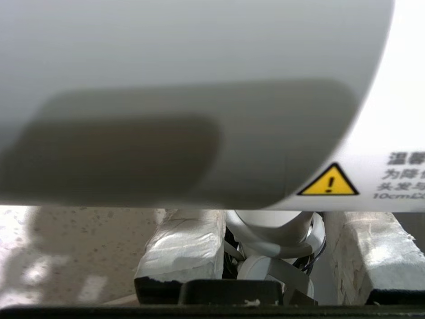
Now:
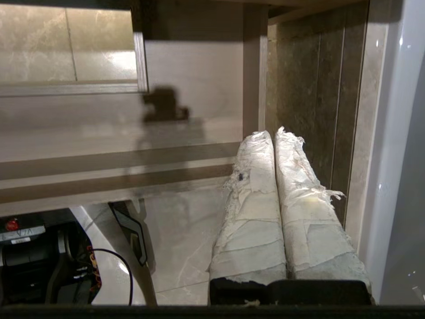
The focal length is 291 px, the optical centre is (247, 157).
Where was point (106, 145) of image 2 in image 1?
out of view
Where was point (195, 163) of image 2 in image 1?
out of view
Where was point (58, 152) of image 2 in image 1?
out of view
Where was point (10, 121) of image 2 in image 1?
out of view
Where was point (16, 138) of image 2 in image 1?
out of view
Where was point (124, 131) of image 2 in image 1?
out of view
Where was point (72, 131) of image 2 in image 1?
out of view
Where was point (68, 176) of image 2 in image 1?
out of view
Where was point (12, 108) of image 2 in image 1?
out of view
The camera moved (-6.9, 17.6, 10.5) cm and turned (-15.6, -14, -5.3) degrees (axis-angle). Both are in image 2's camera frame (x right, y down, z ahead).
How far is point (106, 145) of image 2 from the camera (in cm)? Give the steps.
Match in image 1: out of view, so can't triangulate
Depth by eye ~ 59.3 cm
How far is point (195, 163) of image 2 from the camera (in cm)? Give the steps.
Match in image 1: out of view, so can't triangulate
Depth by eye ~ 62.7 cm
